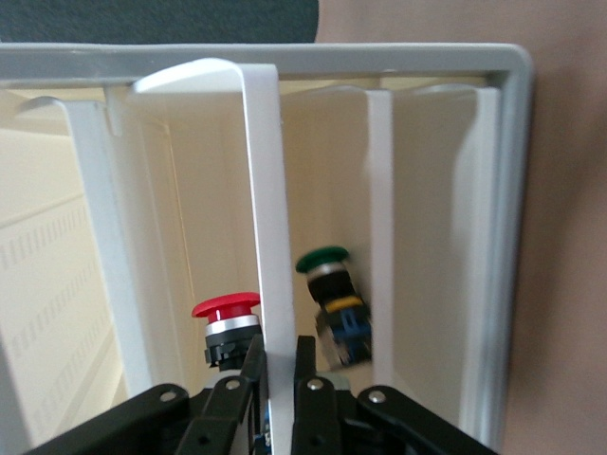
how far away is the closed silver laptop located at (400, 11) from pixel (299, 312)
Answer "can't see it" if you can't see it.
can't see it
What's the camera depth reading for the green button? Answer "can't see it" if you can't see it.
Roughly 231 millimeters from the viewpoint.
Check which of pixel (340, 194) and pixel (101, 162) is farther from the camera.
I think pixel (340, 194).
